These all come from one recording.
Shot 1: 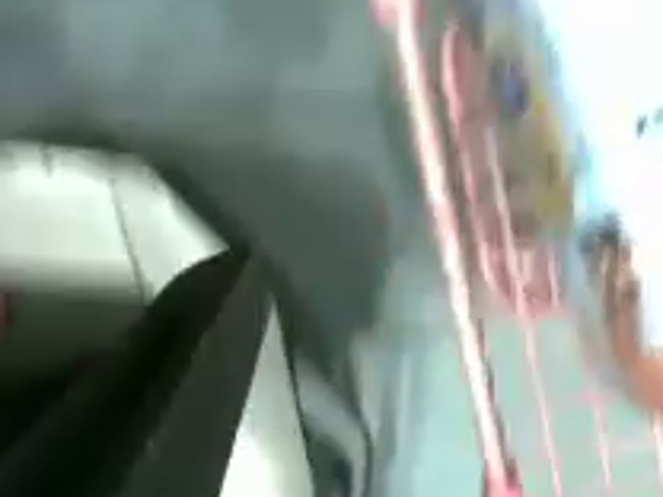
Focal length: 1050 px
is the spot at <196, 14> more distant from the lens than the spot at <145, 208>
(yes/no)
Yes.
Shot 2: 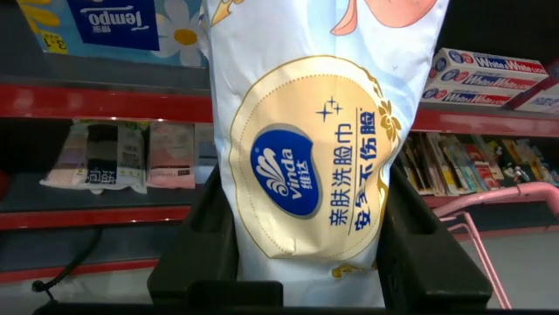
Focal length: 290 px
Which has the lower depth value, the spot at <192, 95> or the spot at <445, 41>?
The spot at <192, 95>.
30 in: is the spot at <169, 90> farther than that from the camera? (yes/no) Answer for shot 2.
No.
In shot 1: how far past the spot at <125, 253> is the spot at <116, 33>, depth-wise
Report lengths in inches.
5.7 in.
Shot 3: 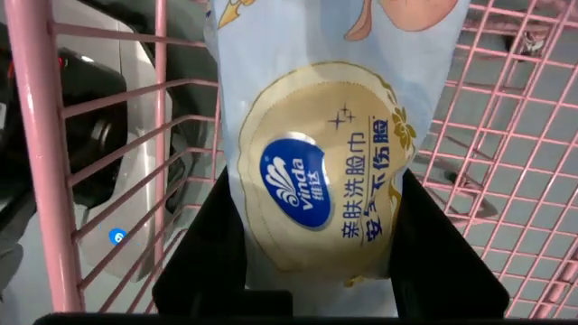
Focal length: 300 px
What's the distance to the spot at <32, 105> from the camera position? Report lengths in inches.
3.0 in.
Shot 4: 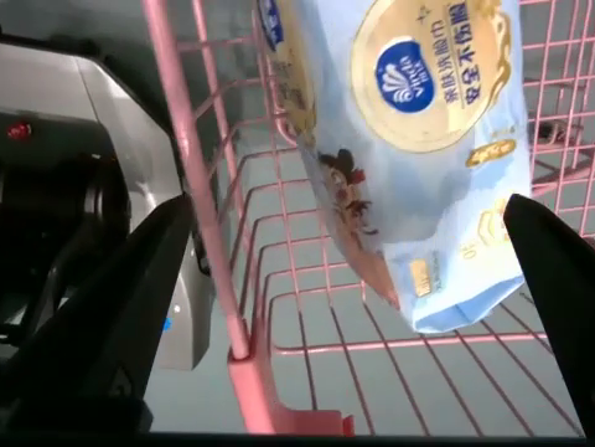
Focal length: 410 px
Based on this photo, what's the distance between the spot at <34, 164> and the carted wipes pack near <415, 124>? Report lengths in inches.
27.2 in.
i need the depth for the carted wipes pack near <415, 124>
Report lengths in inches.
5.6 in.
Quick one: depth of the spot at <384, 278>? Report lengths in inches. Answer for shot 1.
38.7 in.
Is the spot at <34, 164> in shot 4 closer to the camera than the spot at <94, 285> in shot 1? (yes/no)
Yes.
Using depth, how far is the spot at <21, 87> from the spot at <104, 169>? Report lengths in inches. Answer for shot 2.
13.9 in.
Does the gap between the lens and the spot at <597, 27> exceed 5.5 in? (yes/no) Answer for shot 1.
Yes.
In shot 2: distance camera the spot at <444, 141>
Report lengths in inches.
40.8 in.
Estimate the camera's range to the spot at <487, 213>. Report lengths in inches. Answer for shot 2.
52.8 in.
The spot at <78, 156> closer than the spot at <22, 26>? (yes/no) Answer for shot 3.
No.
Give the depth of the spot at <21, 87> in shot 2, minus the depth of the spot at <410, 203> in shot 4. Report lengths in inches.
6.9 in.
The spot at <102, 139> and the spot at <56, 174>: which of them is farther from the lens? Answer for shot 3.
The spot at <102, 139>.
